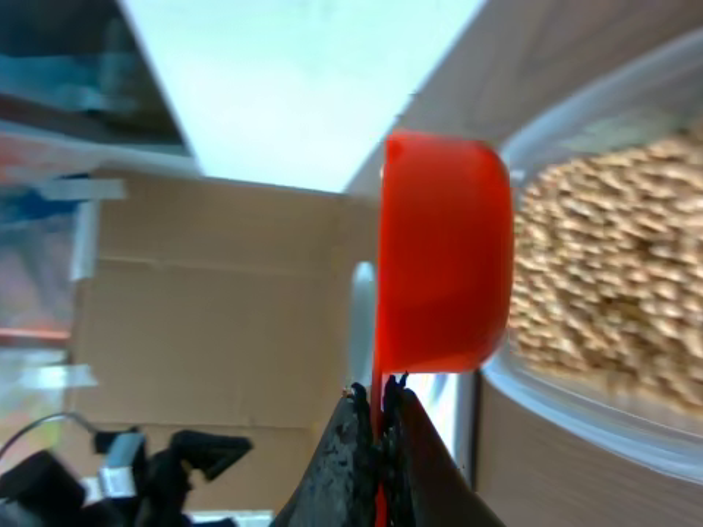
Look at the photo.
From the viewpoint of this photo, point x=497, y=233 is 92 mm away.
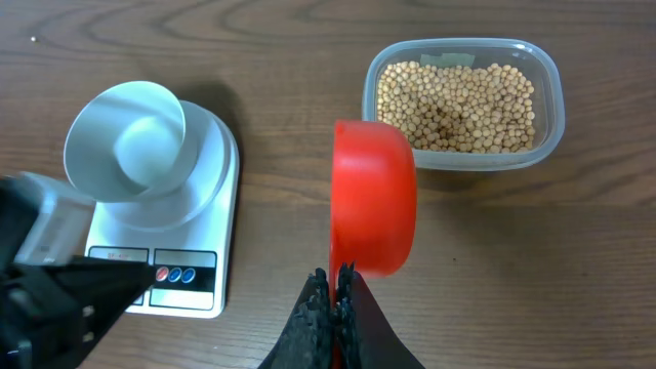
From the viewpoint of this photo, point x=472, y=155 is 262 mm away.
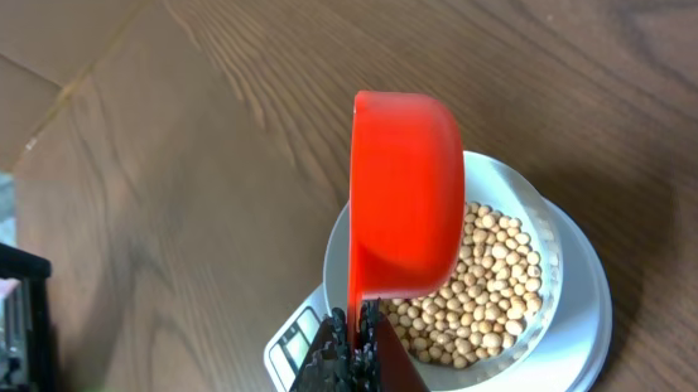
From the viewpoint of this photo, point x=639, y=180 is 240 mm away.
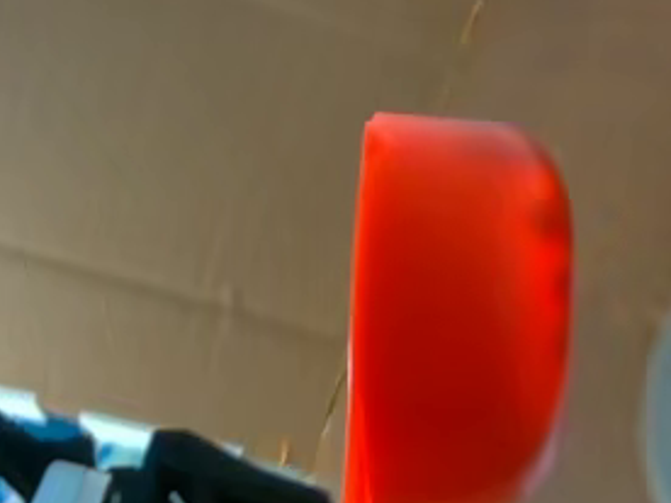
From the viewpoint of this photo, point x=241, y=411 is 1100 mm away.
